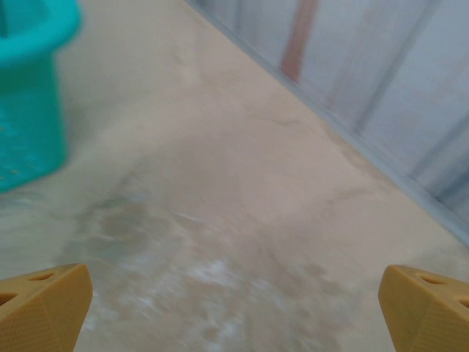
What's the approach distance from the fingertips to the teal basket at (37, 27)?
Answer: About 0.059 meters along the axis.
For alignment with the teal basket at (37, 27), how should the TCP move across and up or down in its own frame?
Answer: To center the teal basket at (37, 27) on the tool axis, the gripper moves 0.079 meters left and 0.073 meters up.
